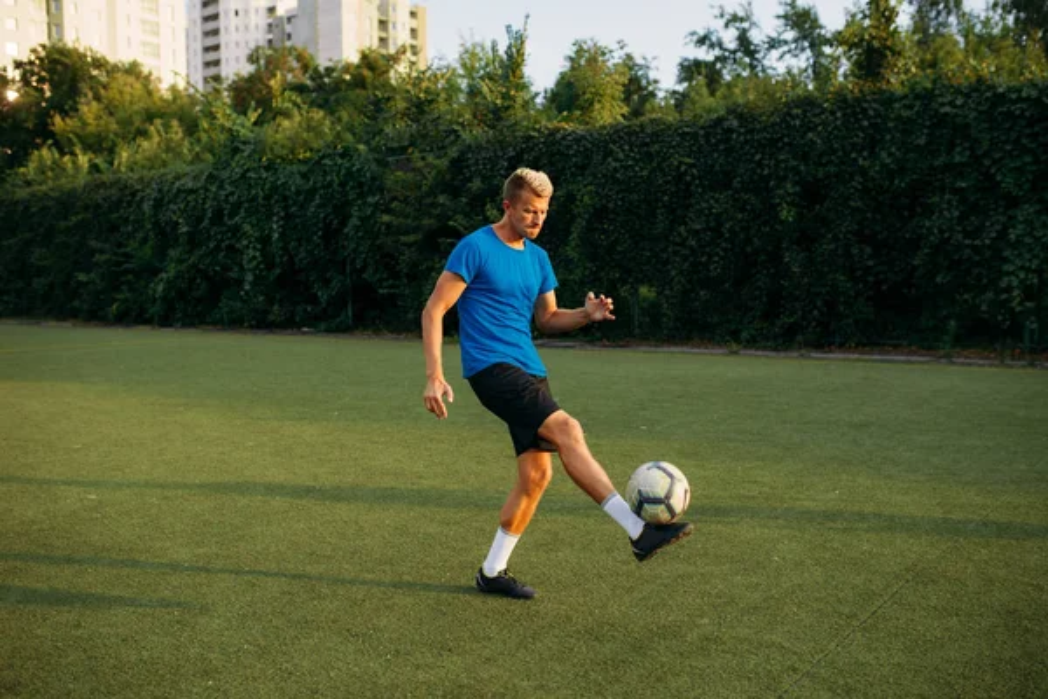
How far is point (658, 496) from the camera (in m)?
4.289
